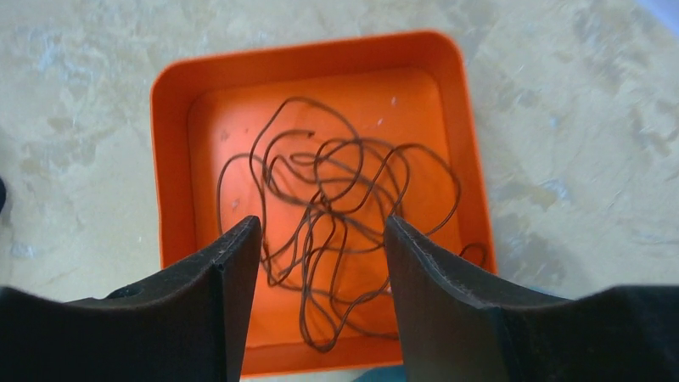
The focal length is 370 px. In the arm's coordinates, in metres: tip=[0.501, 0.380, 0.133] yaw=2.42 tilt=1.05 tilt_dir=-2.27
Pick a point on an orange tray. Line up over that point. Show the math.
Orange tray: at (390, 78)
Where the gripper would land: (328, 229)
Gap right in the picture ≈ 0.044 m
Gap up in the picture ≈ 0.107 m
Picture right, in the arm's axes = (cos(yaw), sin(yaw)) = (cos(2.42), sin(2.42)) = (-0.751, 0.661)
Picture up, in the arm's axes = (-sin(yaw), cos(yaw)) = (-0.661, -0.751)
Move = gap right × picture right + gap up × picture up = 0.044 × (-0.751, 0.661) + 0.107 × (-0.661, -0.751) = (-0.104, -0.051) m
New position = tip + move = (0.501, 0.380) + (-0.104, -0.051) = (0.397, 0.329) m
Length of the move = √((-0.104)² + (-0.051)²) = 0.116 m
Lined up before moving (within 0.02 m)? 0.116 ≥ 0.02, so no
